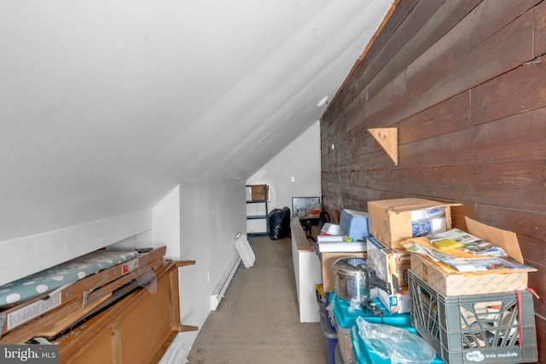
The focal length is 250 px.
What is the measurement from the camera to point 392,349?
78cm

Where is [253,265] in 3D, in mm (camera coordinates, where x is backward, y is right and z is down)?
(-3842, -291, 1267)

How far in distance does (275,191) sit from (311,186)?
31.8 inches

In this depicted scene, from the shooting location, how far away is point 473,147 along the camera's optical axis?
2.95 ft

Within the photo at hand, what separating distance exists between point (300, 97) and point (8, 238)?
2023 mm

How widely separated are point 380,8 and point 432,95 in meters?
0.75

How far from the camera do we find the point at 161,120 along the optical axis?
2.87 feet

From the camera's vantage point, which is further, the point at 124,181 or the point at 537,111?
the point at 124,181

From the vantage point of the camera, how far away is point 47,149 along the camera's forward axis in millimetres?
605

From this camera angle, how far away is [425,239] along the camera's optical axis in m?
0.92

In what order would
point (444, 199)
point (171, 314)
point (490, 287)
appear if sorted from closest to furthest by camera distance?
point (490, 287)
point (444, 199)
point (171, 314)

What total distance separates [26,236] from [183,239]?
1.10 m

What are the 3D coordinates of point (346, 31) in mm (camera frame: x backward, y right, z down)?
(-1480, 431, -877)

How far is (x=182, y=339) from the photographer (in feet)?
6.11

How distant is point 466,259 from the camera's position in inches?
28.0

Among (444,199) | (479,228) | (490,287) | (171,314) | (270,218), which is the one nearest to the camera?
(490,287)

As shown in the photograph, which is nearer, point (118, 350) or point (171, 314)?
point (118, 350)

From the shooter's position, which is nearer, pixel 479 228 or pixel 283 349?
pixel 479 228

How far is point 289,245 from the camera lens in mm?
4805

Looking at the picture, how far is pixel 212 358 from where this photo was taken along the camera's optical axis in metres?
1.94

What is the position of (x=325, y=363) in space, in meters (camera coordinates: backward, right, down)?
(-1.85, 0.38, 1.32)

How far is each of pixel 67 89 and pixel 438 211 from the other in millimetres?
1200

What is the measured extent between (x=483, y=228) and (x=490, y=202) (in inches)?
3.8
